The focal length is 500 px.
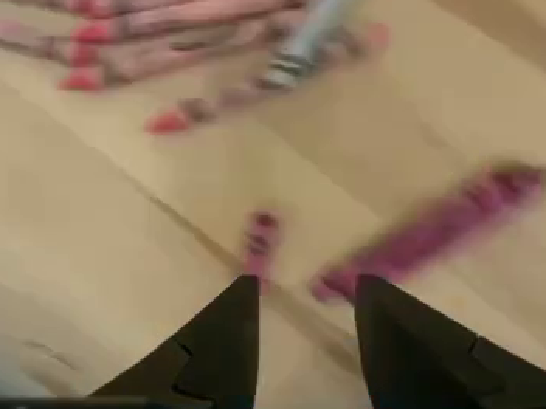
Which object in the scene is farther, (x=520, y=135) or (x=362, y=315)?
(x=520, y=135)

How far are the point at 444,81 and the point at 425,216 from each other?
0.166ft

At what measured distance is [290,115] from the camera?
7.45 inches

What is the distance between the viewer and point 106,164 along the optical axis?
193 millimetres

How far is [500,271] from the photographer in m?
0.193

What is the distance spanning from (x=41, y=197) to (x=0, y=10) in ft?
0.236

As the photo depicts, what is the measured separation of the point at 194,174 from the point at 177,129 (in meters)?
0.018

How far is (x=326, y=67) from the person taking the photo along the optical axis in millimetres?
187

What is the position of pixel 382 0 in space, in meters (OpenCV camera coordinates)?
(0.040, -0.075, 0.184)

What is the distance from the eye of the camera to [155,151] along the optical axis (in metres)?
0.192

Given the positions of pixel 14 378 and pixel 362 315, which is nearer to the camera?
pixel 362 315

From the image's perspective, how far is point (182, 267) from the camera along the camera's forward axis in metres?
0.196

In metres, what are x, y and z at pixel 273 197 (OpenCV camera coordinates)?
(0.000, -0.003, 0.193)

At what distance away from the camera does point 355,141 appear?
190mm

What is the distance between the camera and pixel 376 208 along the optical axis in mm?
192

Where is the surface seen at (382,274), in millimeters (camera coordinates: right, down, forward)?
(42, 27, 193)

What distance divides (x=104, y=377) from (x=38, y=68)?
0.125 metres

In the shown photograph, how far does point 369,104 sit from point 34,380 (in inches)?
6.83

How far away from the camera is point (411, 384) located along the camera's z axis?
7.8cm

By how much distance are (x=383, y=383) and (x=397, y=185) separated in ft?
0.369

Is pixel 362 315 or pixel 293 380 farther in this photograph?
pixel 293 380
